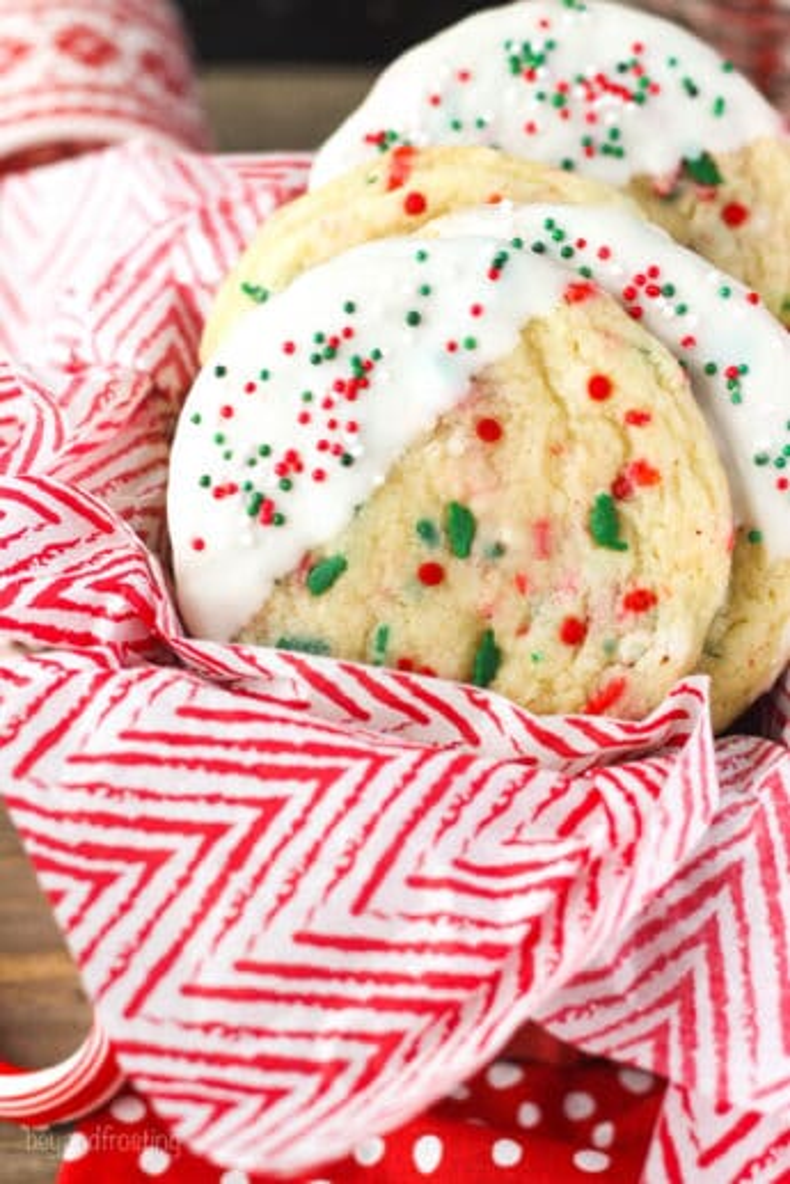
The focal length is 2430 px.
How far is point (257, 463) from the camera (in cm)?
32.0
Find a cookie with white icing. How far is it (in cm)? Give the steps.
Pixel: (454, 477)
Edges: (188, 408), (729, 550)
Size in the image = √((729 - 188)² + (550 - 408)²) = 559 px
True size ≈ 7.3 cm
Depth = focal length · true size / size in the image = 2430 · 7.3 / 559 = 31.7 cm
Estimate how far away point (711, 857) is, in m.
0.307
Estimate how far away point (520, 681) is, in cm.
31.8
